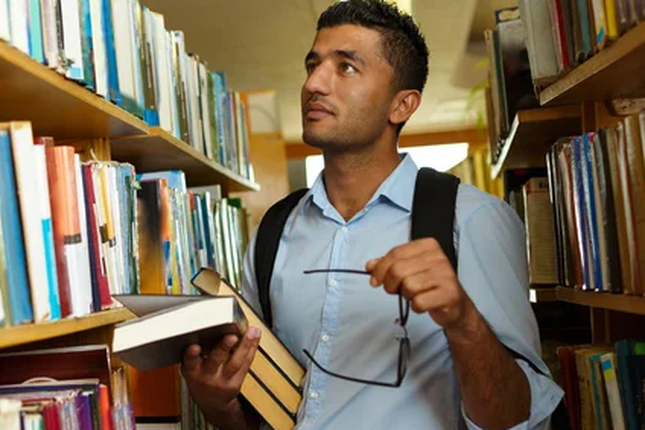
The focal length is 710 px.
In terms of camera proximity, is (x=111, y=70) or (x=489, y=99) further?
(x=489, y=99)

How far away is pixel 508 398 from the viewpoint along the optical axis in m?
1.19

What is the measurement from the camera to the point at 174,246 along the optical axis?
168 centimetres

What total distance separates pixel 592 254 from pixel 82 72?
92cm

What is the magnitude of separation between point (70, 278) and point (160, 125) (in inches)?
29.6

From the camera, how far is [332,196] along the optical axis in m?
1.56

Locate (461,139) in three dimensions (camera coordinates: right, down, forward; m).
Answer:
(1.55, -0.85, 8.09)

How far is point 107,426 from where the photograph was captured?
3.81 ft

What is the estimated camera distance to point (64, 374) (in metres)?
1.20

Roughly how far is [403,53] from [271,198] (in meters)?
2.07

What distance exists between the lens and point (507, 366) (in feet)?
3.86

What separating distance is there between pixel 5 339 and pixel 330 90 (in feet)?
2.98

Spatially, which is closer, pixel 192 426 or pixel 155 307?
pixel 155 307

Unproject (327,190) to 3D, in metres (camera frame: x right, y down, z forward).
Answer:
(0.01, -0.05, 1.57)

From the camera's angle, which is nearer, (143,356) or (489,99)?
(143,356)

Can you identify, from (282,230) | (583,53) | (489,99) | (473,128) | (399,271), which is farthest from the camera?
(473,128)

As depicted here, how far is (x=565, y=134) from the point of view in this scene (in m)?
1.76

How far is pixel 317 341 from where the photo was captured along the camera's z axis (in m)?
1.37

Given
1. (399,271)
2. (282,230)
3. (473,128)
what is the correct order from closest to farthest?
(399,271)
(282,230)
(473,128)

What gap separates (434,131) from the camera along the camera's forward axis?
26.4 ft

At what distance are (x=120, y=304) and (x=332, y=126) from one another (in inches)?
22.3

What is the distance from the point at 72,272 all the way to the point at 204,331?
23cm

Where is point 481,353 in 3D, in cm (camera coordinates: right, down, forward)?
(25, 22, 114)
